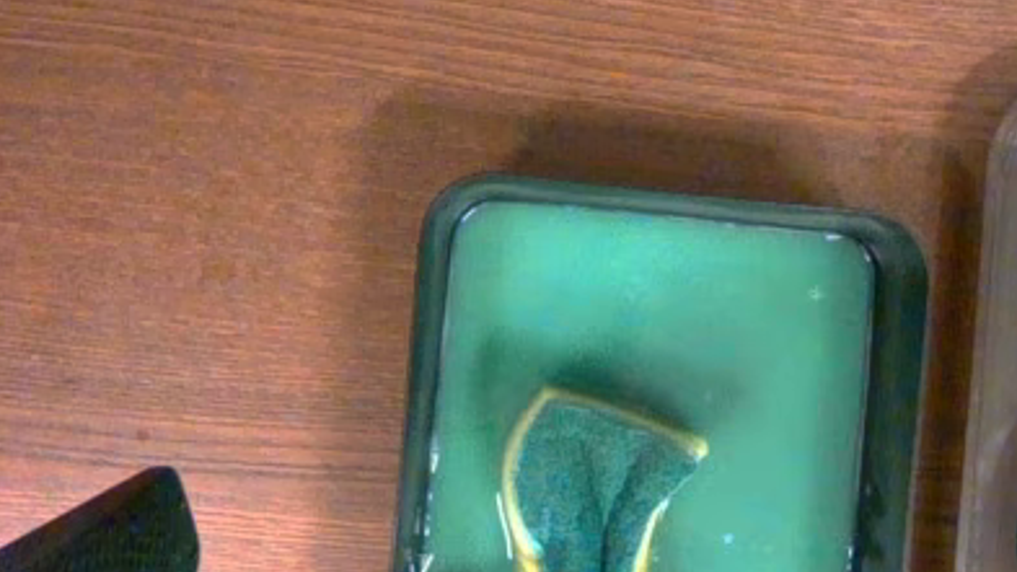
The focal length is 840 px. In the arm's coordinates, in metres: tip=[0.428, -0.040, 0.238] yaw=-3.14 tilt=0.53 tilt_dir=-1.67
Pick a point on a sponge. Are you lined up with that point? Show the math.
Sponge: at (596, 462)
Where the gripper would land: (570, 343)
Offset right in the picture ≈ 0.010 m
Offset up in the picture ≈ -0.042 m
Picture right, in the arm's axes = (cos(yaw), sin(yaw)) = (cos(-3.14), sin(-3.14)) = (-1.000, -0.002)
Picture up, in the arm's axes = (-sin(yaw), cos(yaw)) = (0.002, -1.000)
Move = offset right × picture right + offset up × picture up = 0.010 × (-1.000, -0.002) + (-0.042) × (0.002, -1.000) = (-0.010, 0.042) m
Target = tip + move = (0.428, -0.040) + (-0.010, 0.042) = (0.418, 0.002) m
Distance to move = √((-0.010)² + 0.042²) = 0.043 m
Lined up (within 0.02 m)? 0.043 ≥ 0.02, so no
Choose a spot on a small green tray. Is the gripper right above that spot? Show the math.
Small green tray: at (888, 420)
Where the gripper would land: (570, 343)
Offset right in the picture ≈ 0.126 m
Offset up in the picture ≈ -0.028 m
Picture right, in the arm's axes = (cos(yaw), sin(yaw)) = (cos(-3.14), sin(-3.14)) = (-1.000, -0.002)
Picture up, in the arm's axes = (-sin(yaw), cos(yaw)) = (0.002, -1.000)
Move = offset right × picture right + offset up × picture up = 0.126 × (-1.000, -0.002) + (-0.028) × (0.002, -1.000) = (-0.126, 0.028) m
Target = tip + move = (0.428, -0.040) + (-0.126, 0.028) = (0.302, -0.012) m
Distance to move = √((-0.126)² + 0.028²) = 0.129 m
Lined up (within 0.02 m)? 0.129 ≥ 0.02, so no
